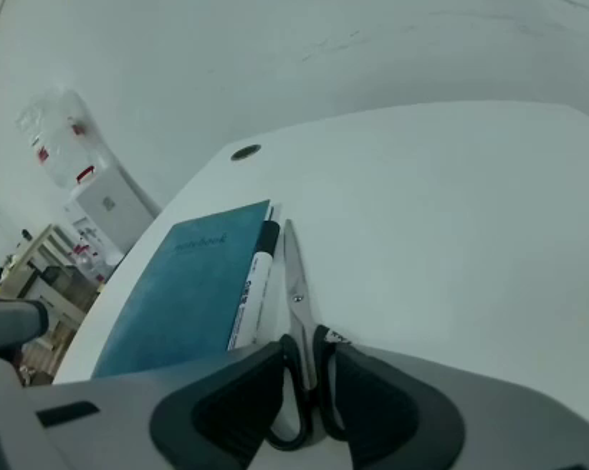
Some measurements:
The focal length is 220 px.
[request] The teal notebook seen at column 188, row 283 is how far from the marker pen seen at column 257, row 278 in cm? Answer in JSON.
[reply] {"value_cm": 7.2}
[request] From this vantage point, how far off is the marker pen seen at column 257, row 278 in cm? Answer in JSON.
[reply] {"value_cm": 15.7}
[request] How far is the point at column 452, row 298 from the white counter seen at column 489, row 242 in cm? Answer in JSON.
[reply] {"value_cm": 6.1}
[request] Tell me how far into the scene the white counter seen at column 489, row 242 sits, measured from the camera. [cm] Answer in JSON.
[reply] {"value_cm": 12.8}
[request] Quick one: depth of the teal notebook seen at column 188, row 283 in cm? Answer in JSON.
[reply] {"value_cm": 18.0}
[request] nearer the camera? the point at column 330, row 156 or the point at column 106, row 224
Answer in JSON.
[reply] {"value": "point at column 330, row 156"}
